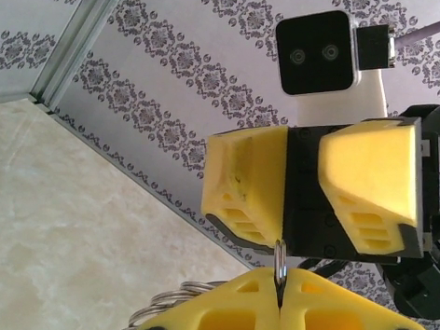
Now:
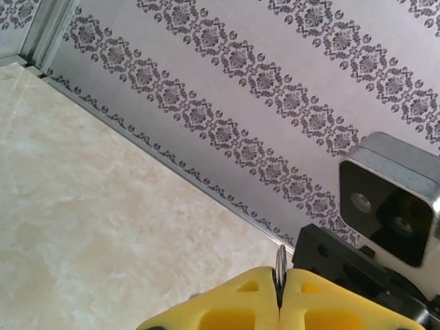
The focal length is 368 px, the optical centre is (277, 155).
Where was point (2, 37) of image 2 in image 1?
[16, 75]
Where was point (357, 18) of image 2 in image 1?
hidden
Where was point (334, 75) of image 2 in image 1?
hidden
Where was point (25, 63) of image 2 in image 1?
[35, 101]
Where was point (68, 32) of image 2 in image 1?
[78, 74]
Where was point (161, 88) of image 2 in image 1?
[162, 127]
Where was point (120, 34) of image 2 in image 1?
[127, 77]
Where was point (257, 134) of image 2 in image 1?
hidden
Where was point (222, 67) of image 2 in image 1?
[221, 109]
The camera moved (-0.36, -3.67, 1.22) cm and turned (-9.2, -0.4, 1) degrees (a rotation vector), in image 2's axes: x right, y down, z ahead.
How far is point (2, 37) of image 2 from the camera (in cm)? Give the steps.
In image 1: (16, 75)
Lens distortion: small
Without the rotation = (16, 75) rotated by (9.2, 0.4, -1) degrees = (5, 16)
Disparity in y = 16 - 37 = -21 px
Pixels from centre = 16 - 155 = -139 px
Depth = (focal length · move down - pixels from centre · move ahead) / disparity = (368 · (-3.67) - (-139) · 1.22) / (-21) = (-1350.56 - (-169.58)) / (-21) = -1180.98 / (-21) = 56.2 cm
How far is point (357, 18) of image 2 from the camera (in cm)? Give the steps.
In image 1: hidden, so can't triangulate
Depth ≈ 58.9 cm
